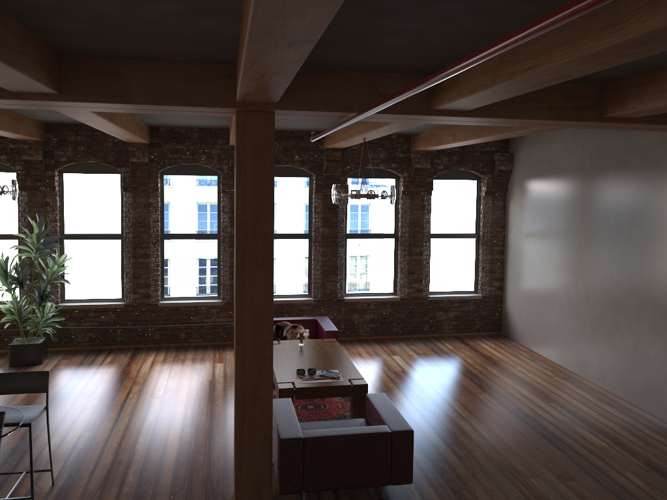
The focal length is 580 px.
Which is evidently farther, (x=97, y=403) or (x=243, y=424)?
(x=97, y=403)

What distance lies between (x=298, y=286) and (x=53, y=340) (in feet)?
12.2

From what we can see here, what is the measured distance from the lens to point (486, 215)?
990 centimetres

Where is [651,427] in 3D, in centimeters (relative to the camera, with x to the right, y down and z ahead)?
(341, 219, 618)

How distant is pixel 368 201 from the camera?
687 cm

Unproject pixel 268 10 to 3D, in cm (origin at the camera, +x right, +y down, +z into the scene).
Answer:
(-22, -72, 195)

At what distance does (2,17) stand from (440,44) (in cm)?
237

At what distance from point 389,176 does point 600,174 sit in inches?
132

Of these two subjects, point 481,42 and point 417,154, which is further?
point 417,154

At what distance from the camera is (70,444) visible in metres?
5.57

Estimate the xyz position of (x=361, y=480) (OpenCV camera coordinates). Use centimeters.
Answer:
(22, 203, 454)

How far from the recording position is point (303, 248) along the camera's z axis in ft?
31.1

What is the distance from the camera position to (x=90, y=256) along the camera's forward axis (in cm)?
886

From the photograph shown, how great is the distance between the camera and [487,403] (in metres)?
6.80

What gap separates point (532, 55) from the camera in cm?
295

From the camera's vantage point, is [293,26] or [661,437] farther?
[661,437]

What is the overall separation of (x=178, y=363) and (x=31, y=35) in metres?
5.73

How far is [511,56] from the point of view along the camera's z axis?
10.4 ft

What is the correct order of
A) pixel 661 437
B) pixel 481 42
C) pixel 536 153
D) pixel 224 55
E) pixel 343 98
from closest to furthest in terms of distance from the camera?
1. pixel 481 42
2. pixel 224 55
3. pixel 343 98
4. pixel 661 437
5. pixel 536 153

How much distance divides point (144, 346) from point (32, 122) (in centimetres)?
364

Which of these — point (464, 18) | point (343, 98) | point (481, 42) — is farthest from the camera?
point (343, 98)

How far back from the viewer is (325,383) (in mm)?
5784

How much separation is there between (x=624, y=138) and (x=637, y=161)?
0.37 metres
